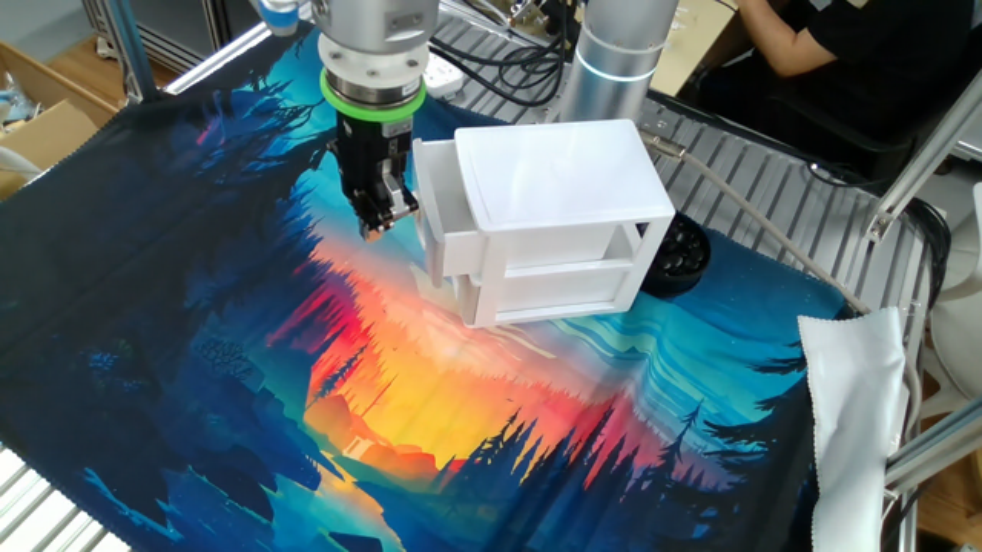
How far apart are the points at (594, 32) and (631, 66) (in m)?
0.072
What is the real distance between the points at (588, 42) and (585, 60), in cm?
2.9
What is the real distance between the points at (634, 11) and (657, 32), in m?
0.053
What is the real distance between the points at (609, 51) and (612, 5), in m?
0.066
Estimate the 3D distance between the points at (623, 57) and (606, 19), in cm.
6.0
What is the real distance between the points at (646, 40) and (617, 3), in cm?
6.8
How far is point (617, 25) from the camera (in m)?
0.964
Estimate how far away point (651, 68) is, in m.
1.038
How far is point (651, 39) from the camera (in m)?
0.978
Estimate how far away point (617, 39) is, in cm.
97.8
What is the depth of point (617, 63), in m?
1.008
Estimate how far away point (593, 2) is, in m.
0.992
